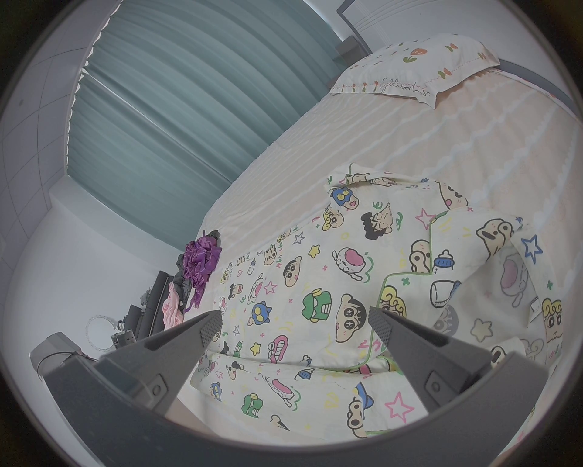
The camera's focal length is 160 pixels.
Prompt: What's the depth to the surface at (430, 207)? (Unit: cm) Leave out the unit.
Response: 13.8

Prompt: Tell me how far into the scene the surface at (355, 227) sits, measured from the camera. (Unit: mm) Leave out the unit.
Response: 219

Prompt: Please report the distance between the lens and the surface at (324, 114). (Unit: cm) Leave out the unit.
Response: 61.0

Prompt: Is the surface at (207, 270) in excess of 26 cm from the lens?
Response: Yes

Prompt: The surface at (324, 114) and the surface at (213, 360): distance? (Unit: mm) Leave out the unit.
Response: 953

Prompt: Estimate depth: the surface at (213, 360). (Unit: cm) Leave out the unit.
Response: 26.8

